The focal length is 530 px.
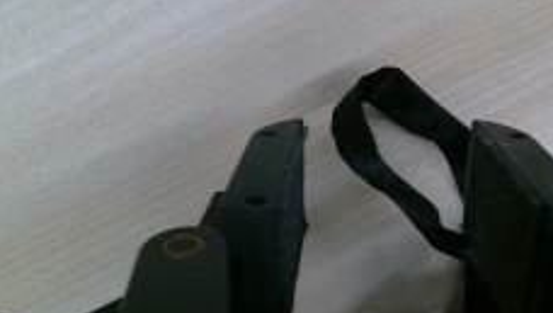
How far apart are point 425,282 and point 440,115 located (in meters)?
0.045

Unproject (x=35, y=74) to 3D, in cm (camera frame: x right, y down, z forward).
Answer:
(-5.9, -2.0, 14.0)

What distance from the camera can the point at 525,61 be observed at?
0.141 meters

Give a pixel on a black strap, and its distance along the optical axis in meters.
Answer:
(398, 158), 0.139 meters

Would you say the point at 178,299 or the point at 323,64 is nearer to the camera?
the point at 178,299

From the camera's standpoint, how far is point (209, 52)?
0.141m

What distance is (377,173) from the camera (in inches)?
5.42

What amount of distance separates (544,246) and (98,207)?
10.6 centimetres

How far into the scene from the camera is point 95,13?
5.55 inches

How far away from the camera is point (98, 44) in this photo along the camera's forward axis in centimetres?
14.1

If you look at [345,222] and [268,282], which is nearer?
[268,282]

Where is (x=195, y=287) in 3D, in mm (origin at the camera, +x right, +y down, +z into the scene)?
(-10, 16, 68)

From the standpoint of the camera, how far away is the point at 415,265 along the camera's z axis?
0.138 metres

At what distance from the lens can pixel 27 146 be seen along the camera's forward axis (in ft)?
0.457

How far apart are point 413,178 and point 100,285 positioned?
0.084 meters

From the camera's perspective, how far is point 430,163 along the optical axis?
0.139 metres
